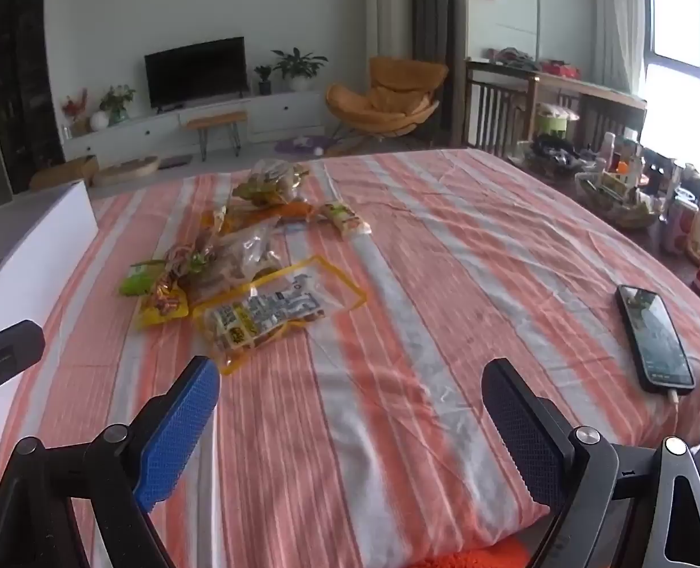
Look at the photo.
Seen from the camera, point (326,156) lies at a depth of 2143 mm.
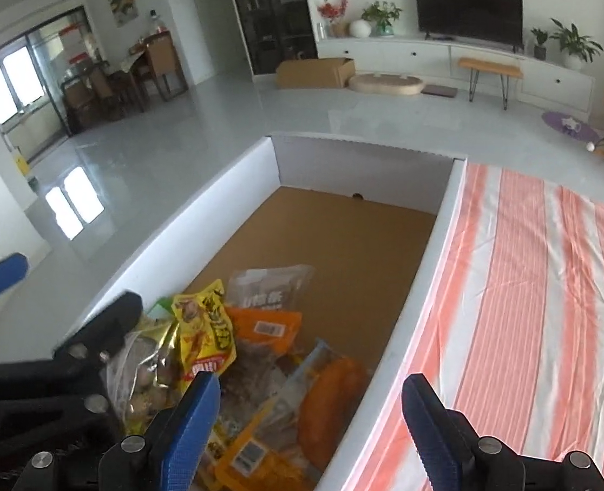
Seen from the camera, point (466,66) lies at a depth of 1952 mm.
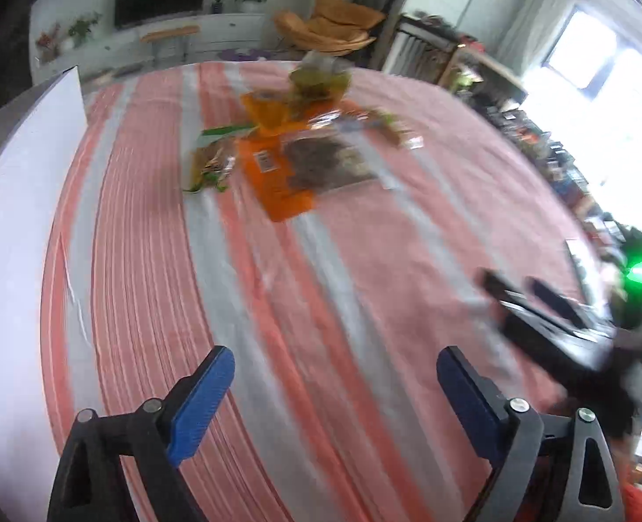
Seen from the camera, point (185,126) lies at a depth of 261 mm.
